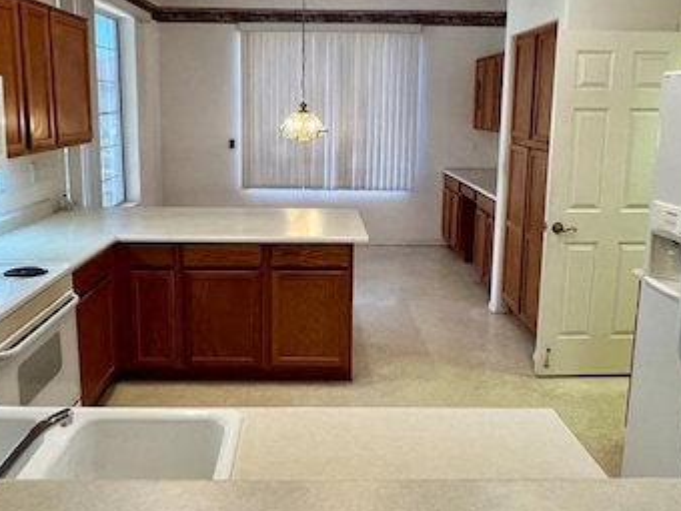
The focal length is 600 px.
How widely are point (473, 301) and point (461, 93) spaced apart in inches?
101

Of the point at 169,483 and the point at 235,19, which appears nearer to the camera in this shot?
the point at 169,483

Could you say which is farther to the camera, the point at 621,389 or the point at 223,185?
the point at 223,185

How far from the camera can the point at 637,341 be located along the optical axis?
2.50m

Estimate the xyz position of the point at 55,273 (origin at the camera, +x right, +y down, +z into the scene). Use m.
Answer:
(-1.20, 0.07, 2.49)

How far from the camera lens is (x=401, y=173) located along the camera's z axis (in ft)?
21.4

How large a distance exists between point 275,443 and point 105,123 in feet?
14.2

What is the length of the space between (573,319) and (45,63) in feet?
10.8

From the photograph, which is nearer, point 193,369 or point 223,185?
point 193,369

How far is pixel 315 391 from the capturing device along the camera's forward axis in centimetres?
345

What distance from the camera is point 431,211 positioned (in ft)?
22.0

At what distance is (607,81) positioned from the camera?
3.31 metres

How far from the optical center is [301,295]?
341cm

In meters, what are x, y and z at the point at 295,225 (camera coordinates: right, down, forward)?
(-0.27, -0.19, 3.57)

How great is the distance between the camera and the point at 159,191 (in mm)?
6262

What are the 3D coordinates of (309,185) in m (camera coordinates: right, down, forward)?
(-0.34, -0.78, 6.49)

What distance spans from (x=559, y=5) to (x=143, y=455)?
3.27 metres

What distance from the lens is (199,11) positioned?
235 inches

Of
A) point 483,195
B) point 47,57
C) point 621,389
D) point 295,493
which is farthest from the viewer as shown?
point 483,195

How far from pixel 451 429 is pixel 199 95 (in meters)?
5.56

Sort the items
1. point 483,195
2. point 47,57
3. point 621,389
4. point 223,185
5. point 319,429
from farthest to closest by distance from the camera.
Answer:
1. point 223,185
2. point 483,195
3. point 621,389
4. point 47,57
5. point 319,429

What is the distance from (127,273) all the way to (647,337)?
8.38ft

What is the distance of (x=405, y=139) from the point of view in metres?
6.45
